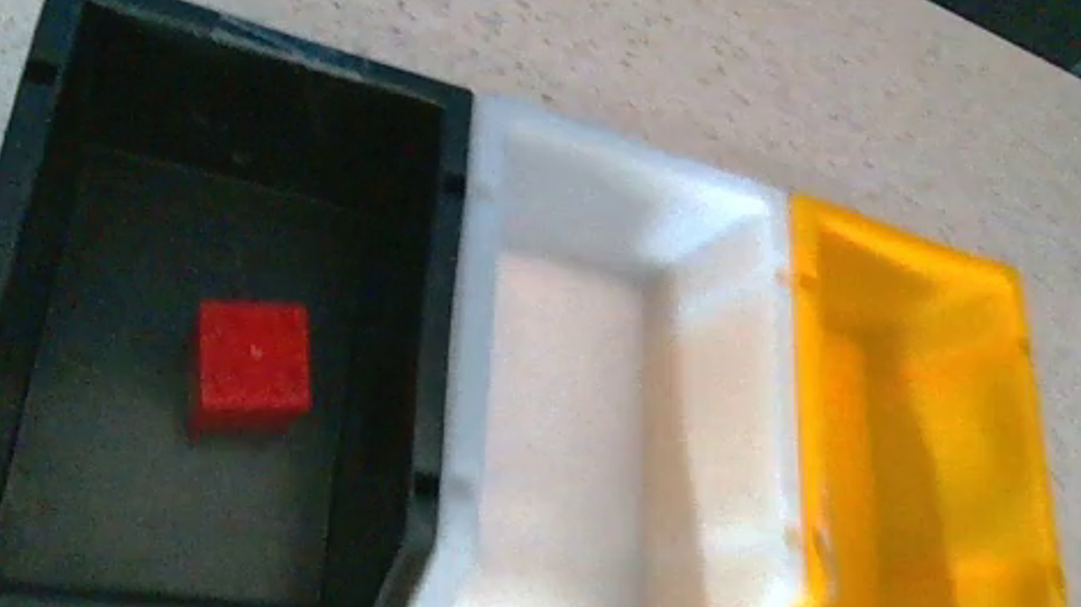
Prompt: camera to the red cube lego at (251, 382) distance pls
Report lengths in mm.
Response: around 261 millimetres

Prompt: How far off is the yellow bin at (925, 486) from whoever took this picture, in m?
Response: around 0.372 metres

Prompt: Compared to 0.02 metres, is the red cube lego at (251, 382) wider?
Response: yes

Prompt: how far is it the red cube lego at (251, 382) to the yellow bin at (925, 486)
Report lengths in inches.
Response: around 11.0 inches

